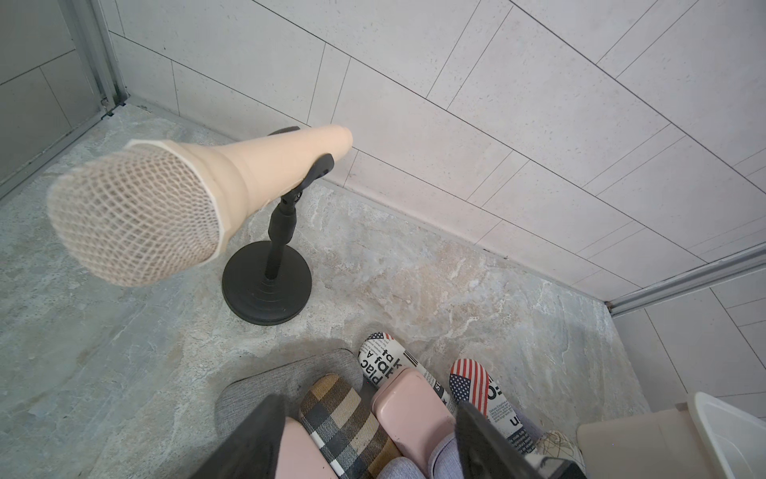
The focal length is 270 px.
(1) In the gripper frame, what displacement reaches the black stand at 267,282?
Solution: left by 0.135 m, down by 0.100 m and forward by 0.228 m
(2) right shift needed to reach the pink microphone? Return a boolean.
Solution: false
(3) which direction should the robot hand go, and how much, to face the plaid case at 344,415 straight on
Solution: left by 0.028 m and down by 0.171 m
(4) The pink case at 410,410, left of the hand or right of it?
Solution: right
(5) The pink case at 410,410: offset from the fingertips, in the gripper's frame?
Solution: right by 0.043 m, down by 0.196 m and forward by 0.130 m
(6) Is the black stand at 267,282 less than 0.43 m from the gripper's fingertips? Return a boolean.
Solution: true
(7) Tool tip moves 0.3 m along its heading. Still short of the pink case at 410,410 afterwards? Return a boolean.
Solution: false
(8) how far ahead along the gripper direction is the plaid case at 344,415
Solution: approx. 0.108 m
